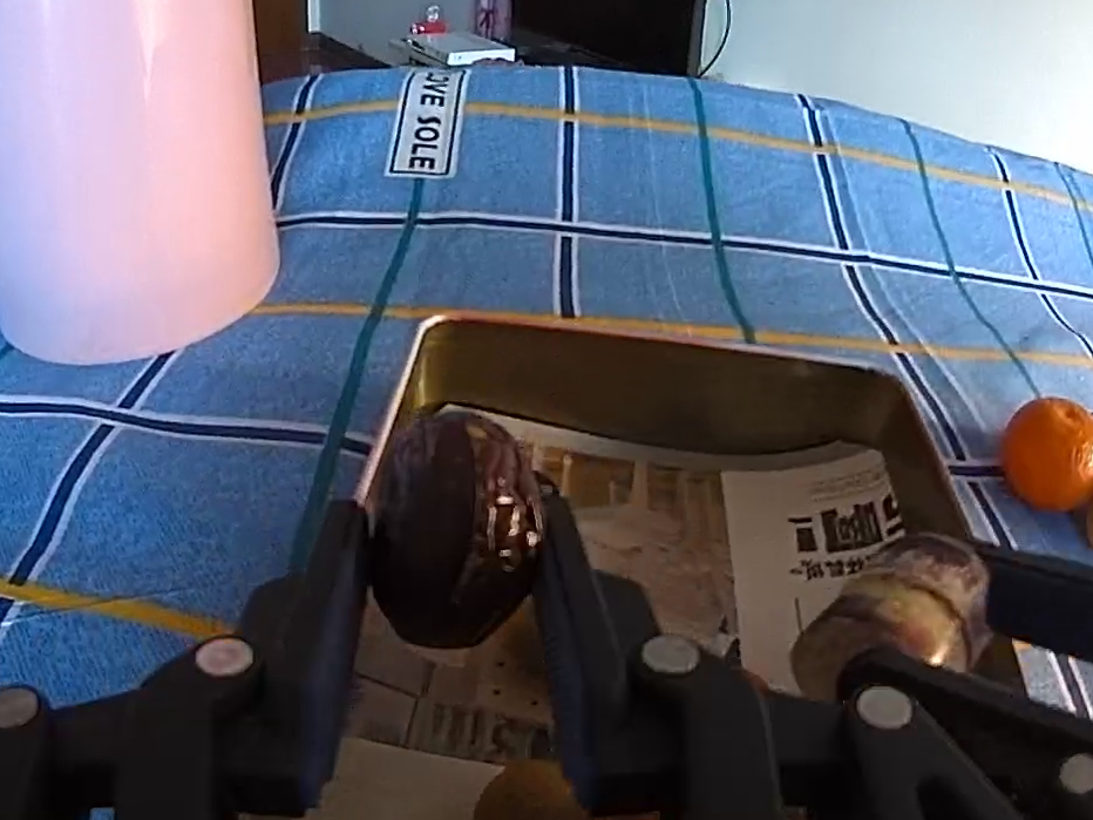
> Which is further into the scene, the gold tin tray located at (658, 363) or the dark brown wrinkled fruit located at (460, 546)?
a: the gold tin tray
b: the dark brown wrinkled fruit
a
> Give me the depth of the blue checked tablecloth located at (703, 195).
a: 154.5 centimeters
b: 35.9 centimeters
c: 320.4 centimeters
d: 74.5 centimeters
b
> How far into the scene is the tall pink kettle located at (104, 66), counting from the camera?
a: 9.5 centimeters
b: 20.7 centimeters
b
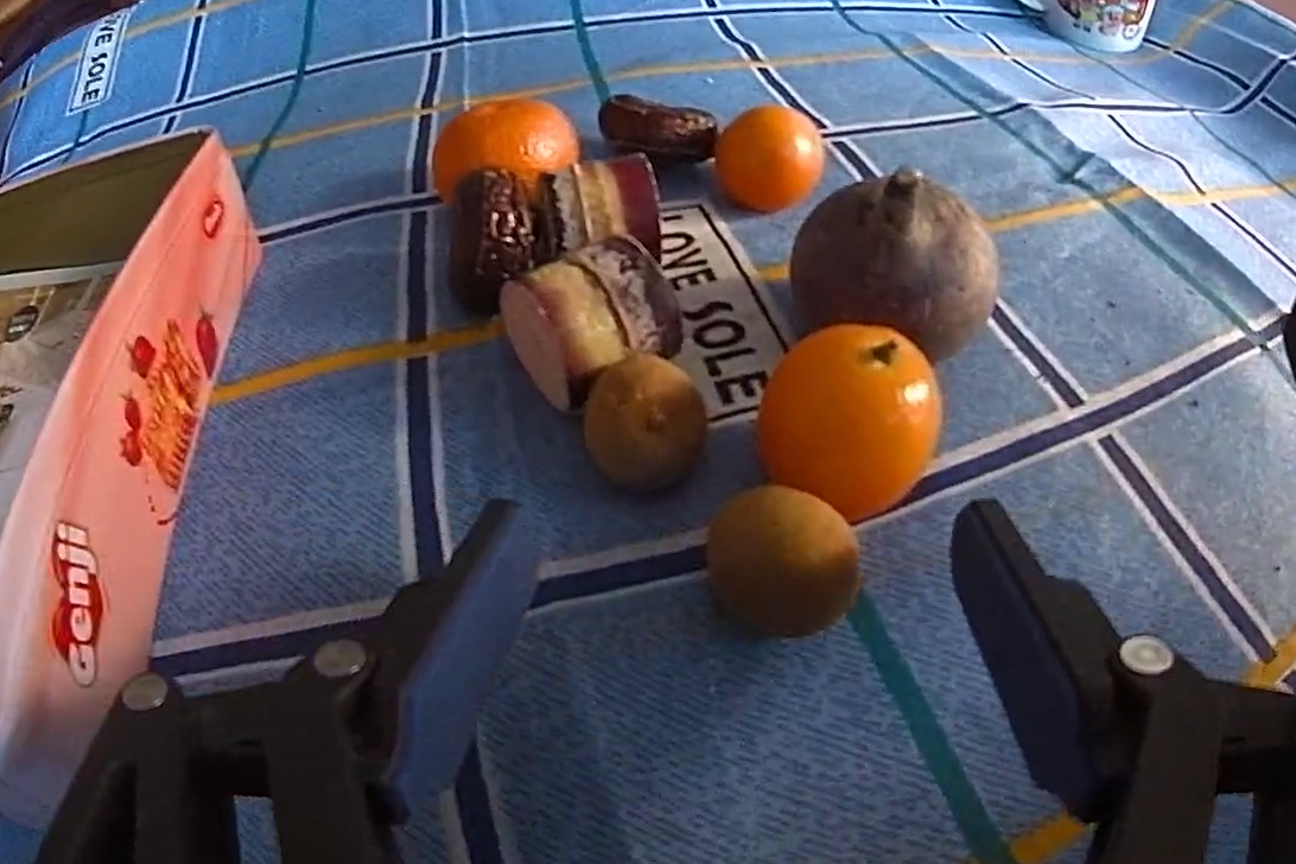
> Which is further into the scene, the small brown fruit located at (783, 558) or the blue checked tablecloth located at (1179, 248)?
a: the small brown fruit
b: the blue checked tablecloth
b
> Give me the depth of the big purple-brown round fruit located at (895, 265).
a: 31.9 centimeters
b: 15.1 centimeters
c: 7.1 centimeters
b
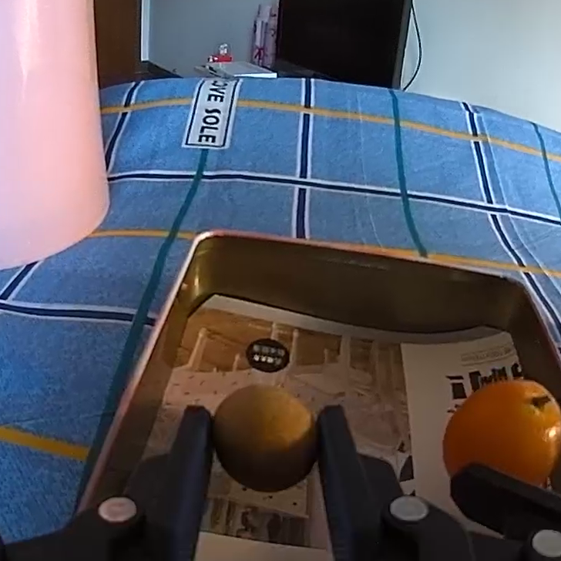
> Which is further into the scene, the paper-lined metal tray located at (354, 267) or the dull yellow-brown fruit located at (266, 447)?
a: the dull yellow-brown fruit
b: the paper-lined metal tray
b
